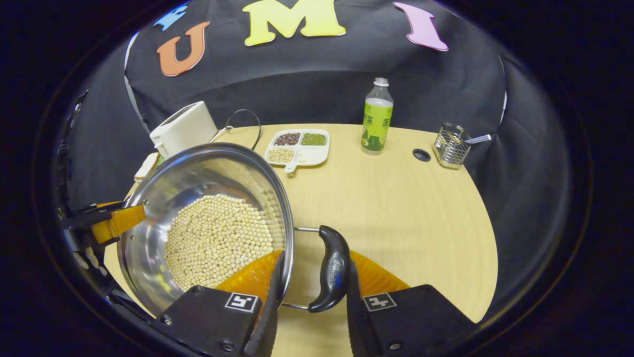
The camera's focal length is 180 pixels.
Does the camera see the spot at pixel (449, 236) at a greater distance than the spot at pixel (250, 100)? No
Does the camera see the spot at pixel (415, 127) at a greater distance than the spot at pixel (404, 237)? Yes
Does the camera see the spot at pixel (216, 216) at a greater distance than the spot at pixel (336, 69)? No
What's the z-distance of the spot at pixel (216, 242) from the camera? Measure in inches. 7 inches
Report the point-to-point distance between the spot at pixel (449, 236) and the spot at pixel (250, 100). Measure in inches. 30 inches
From the spot at pixel (404, 237), how far is the spot at pixel (415, 127)? Measure in inches. 22 inches
